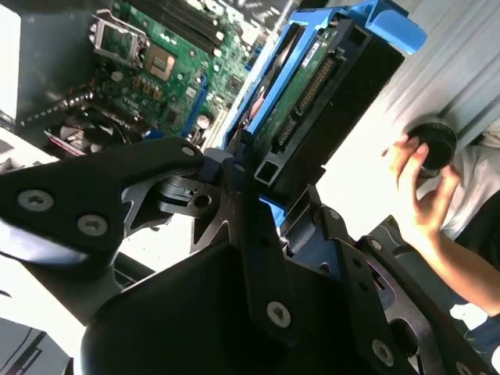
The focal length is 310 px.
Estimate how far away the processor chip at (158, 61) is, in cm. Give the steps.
Real size ≈ 4.0 cm
Edge pixels: (147, 55), (172, 69)
Size in the image = √((172 − 147)² + (69 − 55)²) = 29 px
Distance = focal length × real size / size in the image = 310 × 4.0 / 29 = 42.8 cm
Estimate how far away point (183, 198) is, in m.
0.11
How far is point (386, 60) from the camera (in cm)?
11.5
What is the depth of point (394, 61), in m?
0.12
